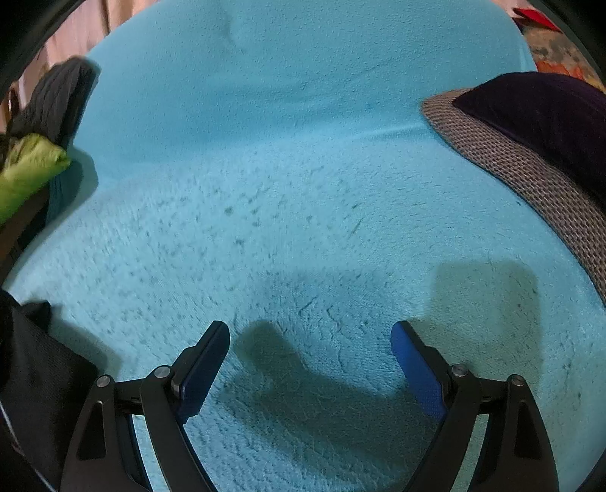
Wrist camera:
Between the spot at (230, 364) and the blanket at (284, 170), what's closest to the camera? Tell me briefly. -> The spot at (230, 364).
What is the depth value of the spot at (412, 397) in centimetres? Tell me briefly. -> That's 10 cm.
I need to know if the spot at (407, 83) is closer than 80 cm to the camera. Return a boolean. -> True
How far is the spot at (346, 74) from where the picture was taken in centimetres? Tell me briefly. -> 35 cm.
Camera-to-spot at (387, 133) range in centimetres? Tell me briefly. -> The spot at (387, 133) sits about 38 cm away.
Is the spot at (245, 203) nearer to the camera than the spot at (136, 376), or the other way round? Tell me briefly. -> The spot at (136, 376), by the look of it.
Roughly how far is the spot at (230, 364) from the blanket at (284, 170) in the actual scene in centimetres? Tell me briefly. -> It comes to 24 cm.
